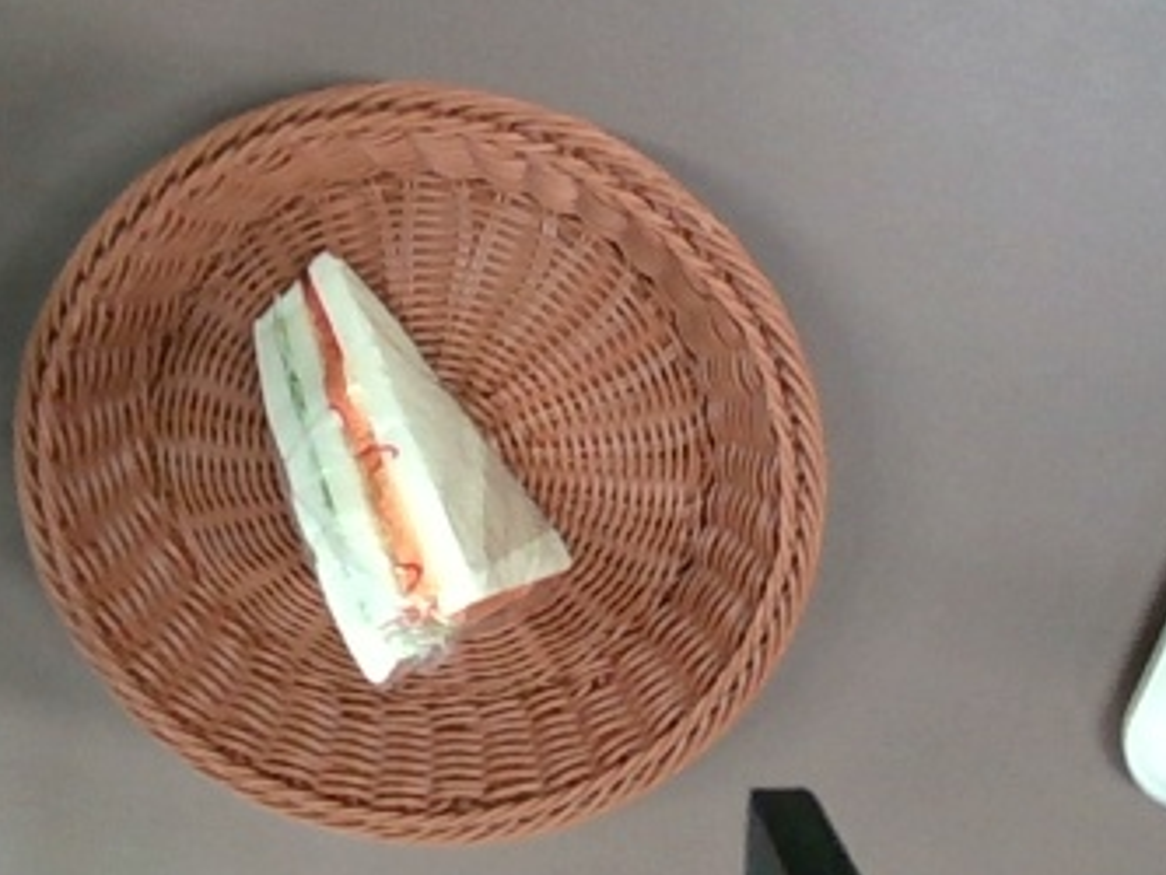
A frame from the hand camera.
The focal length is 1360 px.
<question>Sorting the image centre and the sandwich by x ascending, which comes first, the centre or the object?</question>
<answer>the object</answer>
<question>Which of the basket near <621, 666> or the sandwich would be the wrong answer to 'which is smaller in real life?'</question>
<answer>the basket</answer>
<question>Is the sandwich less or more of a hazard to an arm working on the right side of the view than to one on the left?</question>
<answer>less</answer>
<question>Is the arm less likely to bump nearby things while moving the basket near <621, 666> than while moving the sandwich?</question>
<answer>no</answer>
